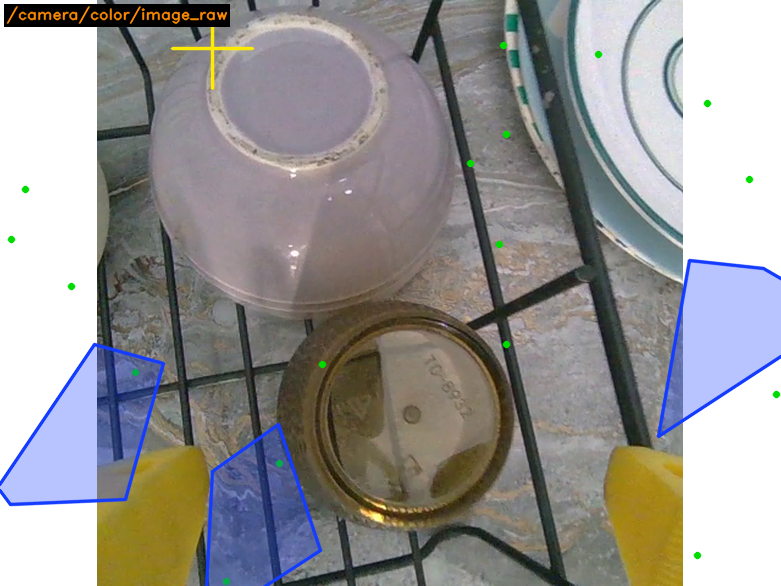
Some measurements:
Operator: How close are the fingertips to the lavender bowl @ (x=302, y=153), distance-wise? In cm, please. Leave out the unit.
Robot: 8.9
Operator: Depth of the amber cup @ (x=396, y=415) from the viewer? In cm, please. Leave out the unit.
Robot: 10.9
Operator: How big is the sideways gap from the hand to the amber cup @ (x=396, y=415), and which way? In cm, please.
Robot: 0.2 to the left
